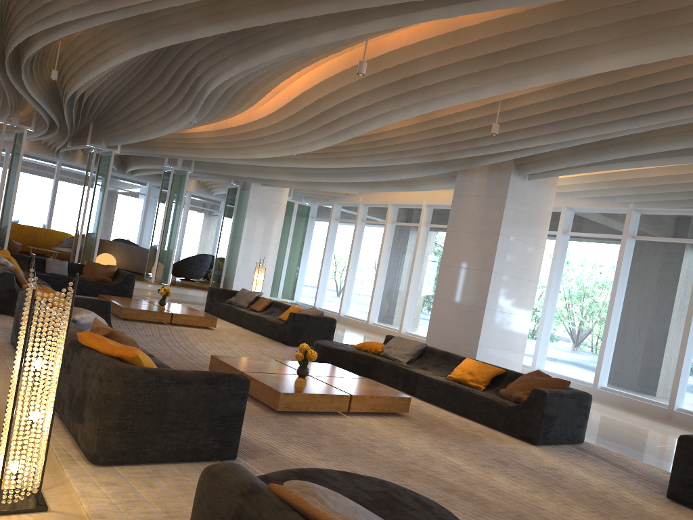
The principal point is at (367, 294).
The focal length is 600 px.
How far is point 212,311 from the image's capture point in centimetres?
1273

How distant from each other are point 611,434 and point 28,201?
20470 mm

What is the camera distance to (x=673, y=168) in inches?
366

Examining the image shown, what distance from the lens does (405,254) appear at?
620 inches

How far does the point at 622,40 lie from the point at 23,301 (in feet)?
19.8

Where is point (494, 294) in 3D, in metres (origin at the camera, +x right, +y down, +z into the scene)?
(2.12, 0.00, 10.00)

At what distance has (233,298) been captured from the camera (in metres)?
12.9

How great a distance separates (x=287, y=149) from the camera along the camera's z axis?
39.2 ft

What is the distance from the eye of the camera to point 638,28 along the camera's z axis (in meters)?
4.73

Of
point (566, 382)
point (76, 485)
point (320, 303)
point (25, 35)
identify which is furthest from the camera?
point (320, 303)

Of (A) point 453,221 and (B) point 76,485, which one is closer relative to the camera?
(B) point 76,485

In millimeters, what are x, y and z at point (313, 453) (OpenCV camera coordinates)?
(-406, 1191, 4487)

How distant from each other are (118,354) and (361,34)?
3459 millimetres

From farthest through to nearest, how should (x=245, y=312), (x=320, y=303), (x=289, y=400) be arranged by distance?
(x=320, y=303) > (x=245, y=312) > (x=289, y=400)

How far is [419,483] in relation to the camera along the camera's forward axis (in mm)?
4282

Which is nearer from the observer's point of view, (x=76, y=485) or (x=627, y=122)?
(x=76, y=485)

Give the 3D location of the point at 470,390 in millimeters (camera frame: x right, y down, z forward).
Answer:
(1200, 1110, 6967)

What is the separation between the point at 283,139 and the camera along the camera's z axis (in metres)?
11.3

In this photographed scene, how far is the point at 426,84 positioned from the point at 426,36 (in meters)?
0.71

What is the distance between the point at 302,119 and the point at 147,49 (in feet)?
11.2

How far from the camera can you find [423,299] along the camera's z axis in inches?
590

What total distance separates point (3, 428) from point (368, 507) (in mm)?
1772

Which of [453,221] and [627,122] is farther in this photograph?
[453,221]
